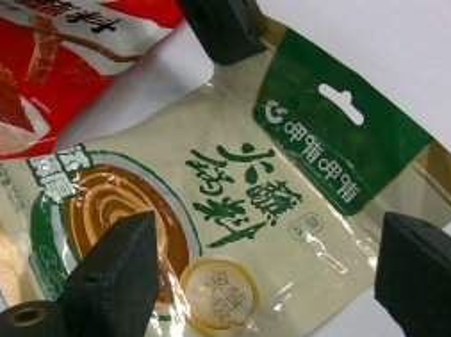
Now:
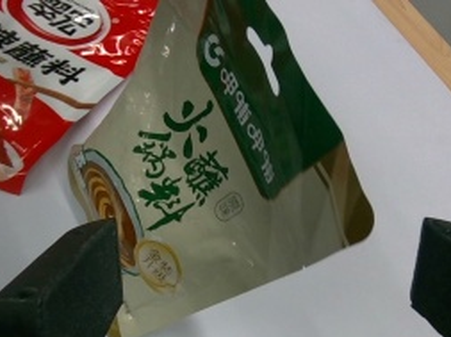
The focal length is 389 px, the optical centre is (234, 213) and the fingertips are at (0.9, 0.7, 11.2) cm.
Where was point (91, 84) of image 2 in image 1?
[133, 35]
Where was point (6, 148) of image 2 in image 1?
[24, 107]
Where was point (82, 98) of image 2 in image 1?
[123, 50]
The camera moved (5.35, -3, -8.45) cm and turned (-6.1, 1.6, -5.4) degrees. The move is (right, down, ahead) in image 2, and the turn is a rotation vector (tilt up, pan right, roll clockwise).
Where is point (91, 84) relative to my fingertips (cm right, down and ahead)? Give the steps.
Match in image 1: (133, 35)
Lens distortion: small
With the camera's turn undone = (133, 35) rotated by (6.1, -1.6, 5.4) degrees = (135, -29)
Shift in y = -29 - 84 = -113 px
Pixels from centre = -29 - 213 = -242 px
Depth = (focal length * move down - pixels from centre * move ahead) / shift = (389 * (-3) - (-242) * (-8.45)) / (-113) = (-1167 - 2044.9) / (-113) = -3211.9 / (-113) = 28.4 cm
Right of the camera = (x - centre x) * depth / focal length = (91 - 234) * 28.4 / 389 = -10.4 cm
Down from the camera = (y - centre y) * depth / focal length = (84 - 213) * 28.4 / 389 = -9.4 cm
Offset = (right, down, depth) - fingertips = (-10.4, -9.4, 28.4) - (0.9, 0.7, 11.2) = (-11.3, -10.1, 17.2) cm
Between the fingers? no
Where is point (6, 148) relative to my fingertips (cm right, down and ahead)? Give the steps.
Match in image 1: (24, 107)
Lens distortion: small
With the camera's turn undone = (24, 107) rotated by (6.1, -1.6, 5.4) degrees = (15, 38)
Shift in y = 38 - 148 = -110 px
Pixels from centre = 38 - 213 = -175 px
Depth = (focal length * move down - pixels from centre * move ahead) / shift = (389 * (-3) - (-175) * (-8.45)) / (-110) = (-1167 - 1478.75) / (-110) = -2645.75 / (-110) = 24.1 cm
Right of the camera ≈ -14.3 cm
Down from the camera ≈ -4.0 cm
Offset = (right, down, depth) - fingertips = (-14.3, -4.0, 24.1) - (0.9, 0.7, 11.2) = (-15.2, -4.7, 12.9) cm
Between the fingers? no
